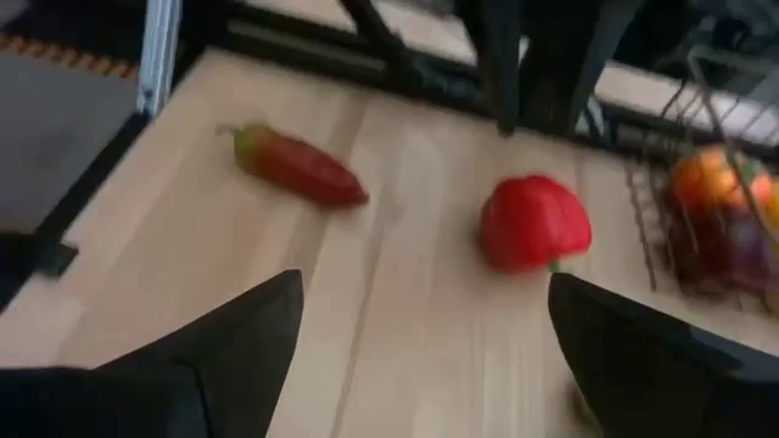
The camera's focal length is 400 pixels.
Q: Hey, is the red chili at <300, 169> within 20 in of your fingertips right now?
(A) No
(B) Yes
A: (B) Yes
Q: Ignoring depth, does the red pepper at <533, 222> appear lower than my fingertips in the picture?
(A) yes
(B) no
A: (B) no
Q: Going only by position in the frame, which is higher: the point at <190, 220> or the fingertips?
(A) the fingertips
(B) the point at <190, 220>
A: (B) the point at <190, 220>
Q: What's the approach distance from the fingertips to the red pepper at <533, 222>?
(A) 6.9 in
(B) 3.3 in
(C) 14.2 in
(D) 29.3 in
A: (A) 6.9 in
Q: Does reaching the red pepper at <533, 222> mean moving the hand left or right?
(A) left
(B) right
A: (B) right
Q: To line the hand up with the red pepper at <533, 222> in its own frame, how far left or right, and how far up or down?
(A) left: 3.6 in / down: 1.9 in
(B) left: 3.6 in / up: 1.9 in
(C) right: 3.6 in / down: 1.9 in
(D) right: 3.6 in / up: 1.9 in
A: (C) right: 3.6 in / down: 1.9 in
